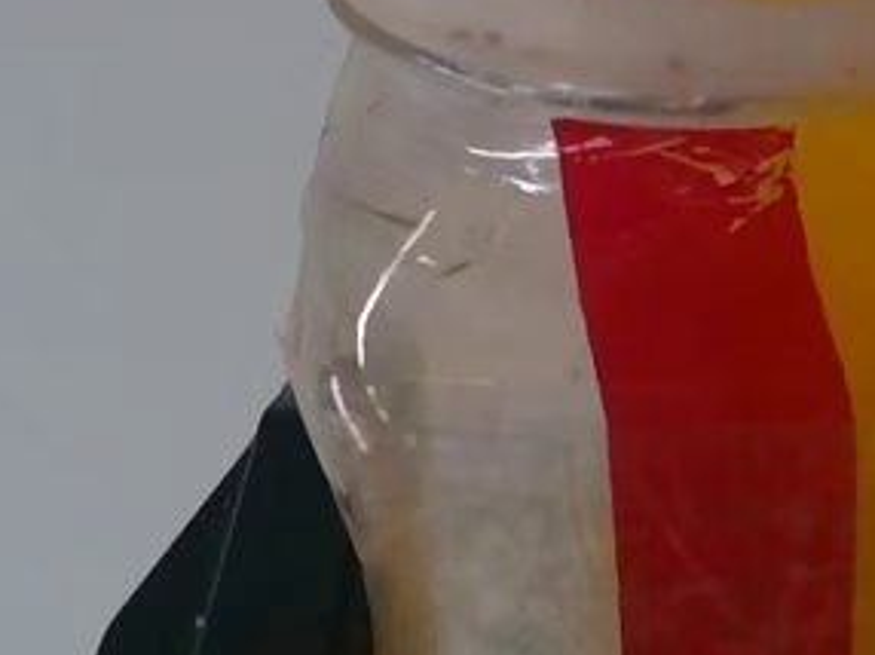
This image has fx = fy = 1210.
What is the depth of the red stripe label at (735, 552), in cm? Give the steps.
Physical size ≈ 1.2 cm
Endpoints: (619, 563), (851, 543)
Apparent size = sqrt((851 - 619)^2 + (563 - 543)^2) = 233 px
Depth = focal length * physical size / apparent size = 1210 * 1.2 / 233 = 6.2 cm
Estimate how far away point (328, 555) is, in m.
0.07
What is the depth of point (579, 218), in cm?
6.3
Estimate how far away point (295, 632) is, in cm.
6.2
